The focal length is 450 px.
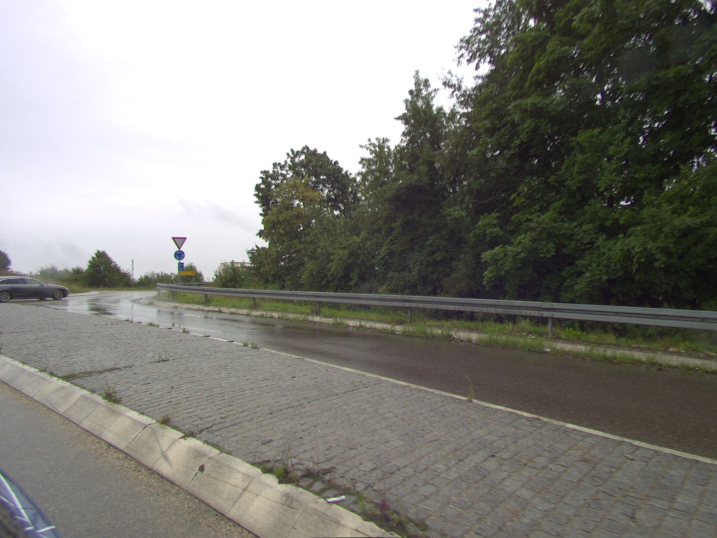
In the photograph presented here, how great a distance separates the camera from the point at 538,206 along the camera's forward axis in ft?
42.5

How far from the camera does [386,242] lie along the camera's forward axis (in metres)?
20.7

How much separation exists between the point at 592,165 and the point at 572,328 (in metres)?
4.34

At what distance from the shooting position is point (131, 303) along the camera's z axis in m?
25.1

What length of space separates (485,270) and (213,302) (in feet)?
42.5

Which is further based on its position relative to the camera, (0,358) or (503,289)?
(503,289)

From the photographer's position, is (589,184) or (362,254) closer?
(589,184)

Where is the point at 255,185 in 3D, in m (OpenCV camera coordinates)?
(-8.41, -6.60, 36.56)

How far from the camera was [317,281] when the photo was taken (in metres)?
22.0

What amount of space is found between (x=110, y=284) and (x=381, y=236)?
51.5m

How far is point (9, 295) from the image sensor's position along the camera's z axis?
82.7 ft

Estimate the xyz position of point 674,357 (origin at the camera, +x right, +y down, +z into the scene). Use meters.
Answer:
(5.14, 1.39, 7.21)

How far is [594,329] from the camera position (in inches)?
449

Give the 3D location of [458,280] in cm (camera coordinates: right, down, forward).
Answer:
(334, 38, 1491)

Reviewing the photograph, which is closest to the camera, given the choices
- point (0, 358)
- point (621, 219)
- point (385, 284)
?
point (0, 358)

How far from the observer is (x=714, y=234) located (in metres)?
8.78

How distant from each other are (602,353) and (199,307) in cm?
1640

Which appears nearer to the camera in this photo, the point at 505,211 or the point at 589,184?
the point at 589,184

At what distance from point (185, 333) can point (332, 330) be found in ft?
15.1

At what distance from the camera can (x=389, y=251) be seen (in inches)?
746

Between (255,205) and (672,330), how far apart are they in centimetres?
3280

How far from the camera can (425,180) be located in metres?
16.4

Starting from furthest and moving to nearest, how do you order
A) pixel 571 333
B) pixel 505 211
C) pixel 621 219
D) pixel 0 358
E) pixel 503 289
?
pixel 505 211
pixel 503 289
pixel 621 219
pixel 571 333
pixel 0 358
